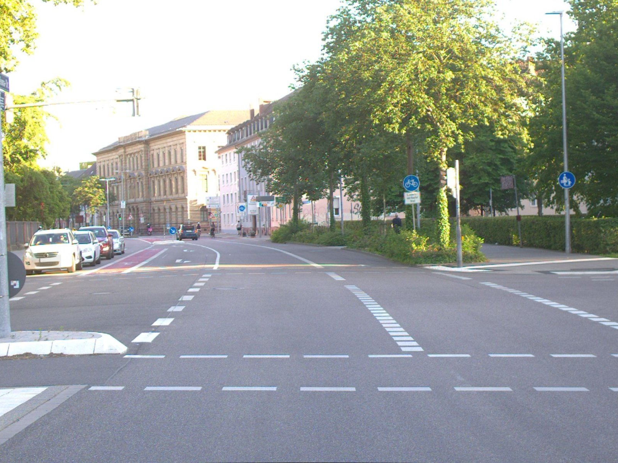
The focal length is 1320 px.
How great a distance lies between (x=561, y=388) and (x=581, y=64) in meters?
44.3

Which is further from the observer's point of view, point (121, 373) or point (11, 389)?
point (121, 373)

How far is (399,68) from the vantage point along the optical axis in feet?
138

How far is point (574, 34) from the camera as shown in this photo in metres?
47.2

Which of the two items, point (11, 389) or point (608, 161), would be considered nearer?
point (11, 389)

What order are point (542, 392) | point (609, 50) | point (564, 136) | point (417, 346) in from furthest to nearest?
point (564, 136)
point (609, 50)
point (417, 346)
point (542, 392)

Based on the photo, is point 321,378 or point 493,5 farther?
point 493,5

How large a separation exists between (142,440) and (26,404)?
2.26 metres

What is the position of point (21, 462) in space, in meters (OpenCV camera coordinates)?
(-1.83, 1.47, 8.44)

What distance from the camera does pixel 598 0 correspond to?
54.4m

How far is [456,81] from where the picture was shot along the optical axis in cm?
4143

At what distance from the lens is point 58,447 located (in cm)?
902

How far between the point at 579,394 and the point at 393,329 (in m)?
7.05

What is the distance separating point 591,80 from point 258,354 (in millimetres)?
34962

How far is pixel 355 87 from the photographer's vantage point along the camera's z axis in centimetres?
4325

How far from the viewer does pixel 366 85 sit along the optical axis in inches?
1728

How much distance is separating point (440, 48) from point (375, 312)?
20236mm

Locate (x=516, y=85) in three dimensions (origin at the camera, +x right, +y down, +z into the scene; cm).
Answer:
(656, -460, 4192)

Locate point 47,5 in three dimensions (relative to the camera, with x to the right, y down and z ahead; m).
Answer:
(-7.96, -6.86, 40.24)

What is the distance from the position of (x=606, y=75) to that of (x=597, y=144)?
2.68 metres

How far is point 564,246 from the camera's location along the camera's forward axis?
51104mm

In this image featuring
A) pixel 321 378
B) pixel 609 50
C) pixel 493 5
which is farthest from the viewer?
pixel 609 50

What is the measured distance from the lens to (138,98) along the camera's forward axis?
41.5 m
